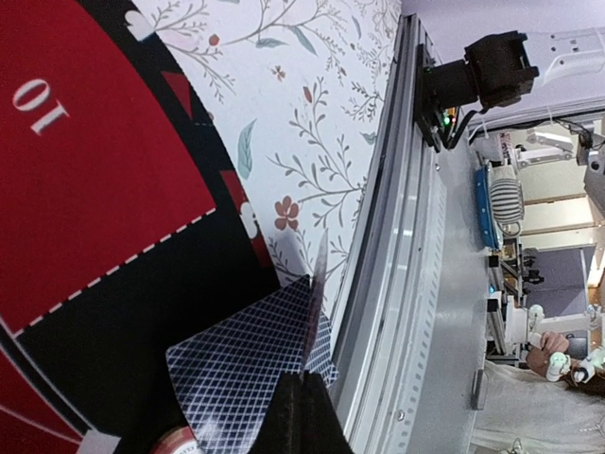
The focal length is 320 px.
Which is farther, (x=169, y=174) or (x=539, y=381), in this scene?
(x=539, y=381)

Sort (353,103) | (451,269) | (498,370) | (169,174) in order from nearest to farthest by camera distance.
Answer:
(169,174), (353,103), (451,269), (498,370)

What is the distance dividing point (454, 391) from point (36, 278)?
47.1cm

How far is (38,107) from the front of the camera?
0.242ft

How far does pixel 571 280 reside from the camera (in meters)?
2.458

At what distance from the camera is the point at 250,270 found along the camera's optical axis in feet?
0.443

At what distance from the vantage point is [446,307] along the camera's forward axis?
0.348 m

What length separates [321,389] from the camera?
80 millimetres

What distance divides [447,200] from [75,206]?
407 mm

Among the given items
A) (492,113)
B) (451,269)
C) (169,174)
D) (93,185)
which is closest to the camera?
(93,185)

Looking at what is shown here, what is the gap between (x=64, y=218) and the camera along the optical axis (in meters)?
0.080

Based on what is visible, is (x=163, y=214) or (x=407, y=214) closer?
(x=163, y=214)

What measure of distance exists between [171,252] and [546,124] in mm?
744

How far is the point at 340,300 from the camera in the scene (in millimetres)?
191

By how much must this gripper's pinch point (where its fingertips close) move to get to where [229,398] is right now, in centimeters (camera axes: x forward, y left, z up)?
(1.5, 2.7, -1.5)

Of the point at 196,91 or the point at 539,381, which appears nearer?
the point at 196,91

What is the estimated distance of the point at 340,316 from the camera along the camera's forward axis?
7.81 inches

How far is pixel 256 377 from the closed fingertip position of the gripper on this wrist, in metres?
0.033

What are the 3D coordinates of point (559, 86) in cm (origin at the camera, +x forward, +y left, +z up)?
(45.8, -51.6, 27.1)

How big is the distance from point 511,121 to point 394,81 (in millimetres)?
433

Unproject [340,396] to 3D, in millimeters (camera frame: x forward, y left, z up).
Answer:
(189, -27, -114)

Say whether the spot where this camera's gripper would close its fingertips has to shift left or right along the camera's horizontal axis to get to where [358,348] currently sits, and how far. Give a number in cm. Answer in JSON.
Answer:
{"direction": "right", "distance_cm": 4.0}

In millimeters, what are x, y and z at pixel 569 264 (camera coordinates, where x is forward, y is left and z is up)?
(2513, -2792, -429)

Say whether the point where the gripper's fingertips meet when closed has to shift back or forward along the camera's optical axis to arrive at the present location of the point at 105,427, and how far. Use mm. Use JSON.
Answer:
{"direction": "back", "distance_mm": 17}

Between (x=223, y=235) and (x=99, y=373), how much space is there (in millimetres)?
71

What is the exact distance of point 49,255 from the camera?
0.247 feet

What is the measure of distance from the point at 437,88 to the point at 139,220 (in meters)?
0.394
